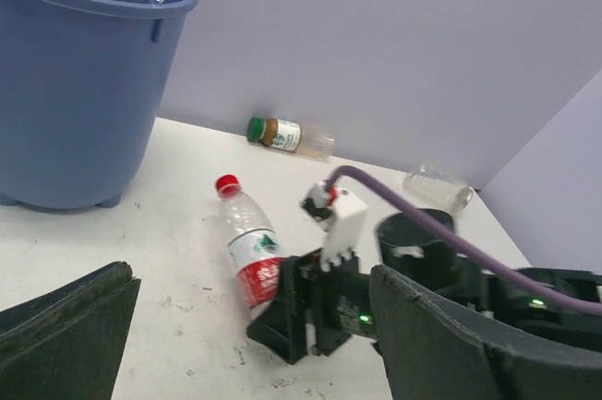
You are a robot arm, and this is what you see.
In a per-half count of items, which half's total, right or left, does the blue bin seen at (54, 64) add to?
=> left
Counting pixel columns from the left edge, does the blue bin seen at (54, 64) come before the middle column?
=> yes
